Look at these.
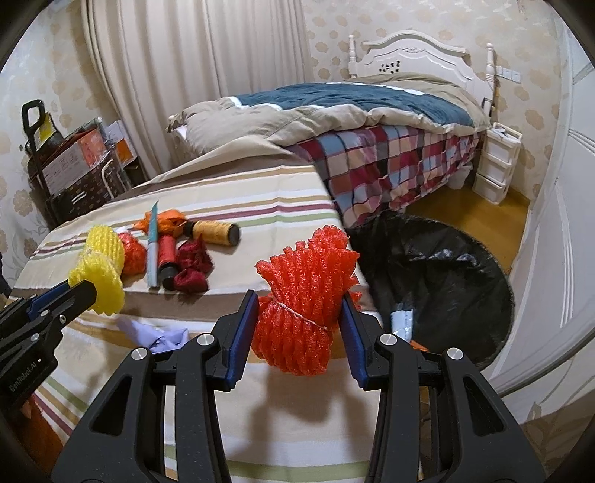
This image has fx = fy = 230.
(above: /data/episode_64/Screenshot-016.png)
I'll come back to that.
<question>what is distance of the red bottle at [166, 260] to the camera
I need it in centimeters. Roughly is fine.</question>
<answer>20 centimetres, roughly.</answer>
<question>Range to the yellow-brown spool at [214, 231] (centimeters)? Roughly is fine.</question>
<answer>About 23 centimetres from the camera.</answer>
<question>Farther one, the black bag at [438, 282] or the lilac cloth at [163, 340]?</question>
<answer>I'd go with the black bag.</answer>
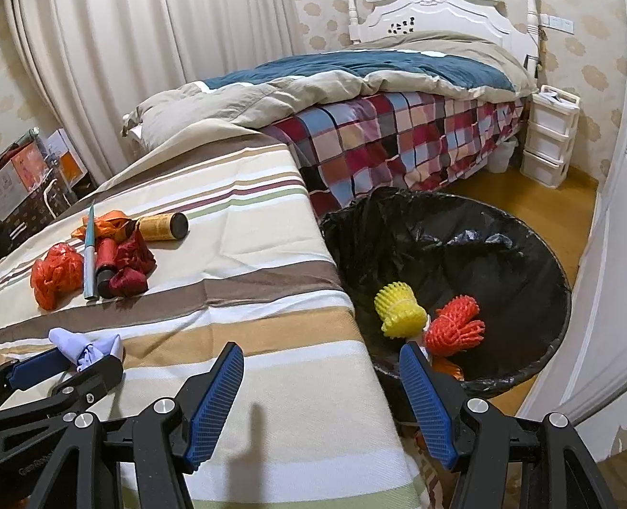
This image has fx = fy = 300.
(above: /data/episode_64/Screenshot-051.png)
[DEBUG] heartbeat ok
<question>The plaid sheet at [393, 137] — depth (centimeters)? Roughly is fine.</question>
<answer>Approximately 70 centimetres.</answer>
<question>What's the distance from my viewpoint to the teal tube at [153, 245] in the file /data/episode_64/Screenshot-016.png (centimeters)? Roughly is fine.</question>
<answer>About 20 centimetres from the camera.</answer>
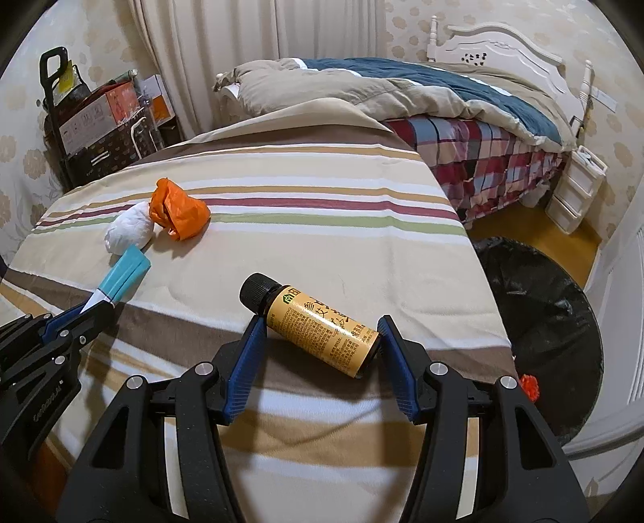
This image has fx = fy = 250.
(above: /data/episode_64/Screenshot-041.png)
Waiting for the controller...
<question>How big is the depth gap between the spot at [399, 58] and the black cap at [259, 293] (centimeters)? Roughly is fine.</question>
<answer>170 centimetres farther.</answer>
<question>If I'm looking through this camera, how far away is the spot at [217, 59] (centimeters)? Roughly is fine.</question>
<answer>The spot at [217, 59] sits about 122 centimetres away.</answer>
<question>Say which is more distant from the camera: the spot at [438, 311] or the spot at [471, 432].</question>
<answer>It would be the spot at [438, 311].</answer>
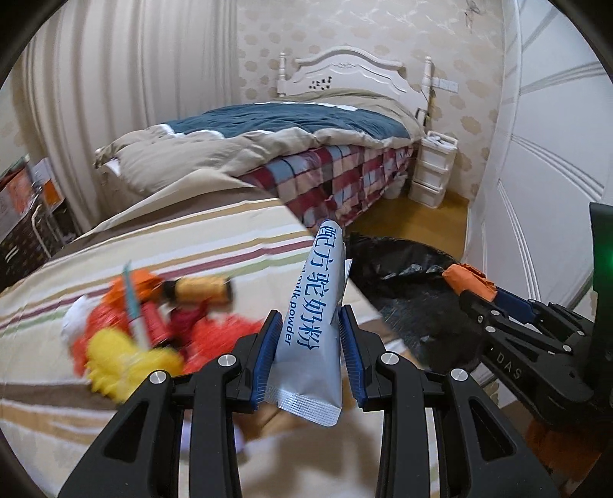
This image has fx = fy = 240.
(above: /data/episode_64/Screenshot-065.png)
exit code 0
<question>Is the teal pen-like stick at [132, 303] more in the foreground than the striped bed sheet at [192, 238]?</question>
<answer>Yes</answer>
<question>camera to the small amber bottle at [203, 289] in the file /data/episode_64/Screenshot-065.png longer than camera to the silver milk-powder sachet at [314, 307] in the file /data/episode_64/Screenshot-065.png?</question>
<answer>Yes</answer>
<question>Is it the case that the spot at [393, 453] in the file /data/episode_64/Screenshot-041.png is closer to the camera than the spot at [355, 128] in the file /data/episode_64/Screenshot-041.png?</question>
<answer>Yes</answer>
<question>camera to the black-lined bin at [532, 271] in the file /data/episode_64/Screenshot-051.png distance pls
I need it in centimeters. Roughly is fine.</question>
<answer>Looks like 27 centimetres.</answer>
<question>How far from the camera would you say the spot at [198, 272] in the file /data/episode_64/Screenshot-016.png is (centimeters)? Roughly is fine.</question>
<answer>Looks like 20 centimetres.</answer>
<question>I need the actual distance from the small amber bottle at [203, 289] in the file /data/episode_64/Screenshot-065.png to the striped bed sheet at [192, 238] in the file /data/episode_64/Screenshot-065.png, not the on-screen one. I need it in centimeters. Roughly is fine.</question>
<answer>12 centimetres or so.</answer>
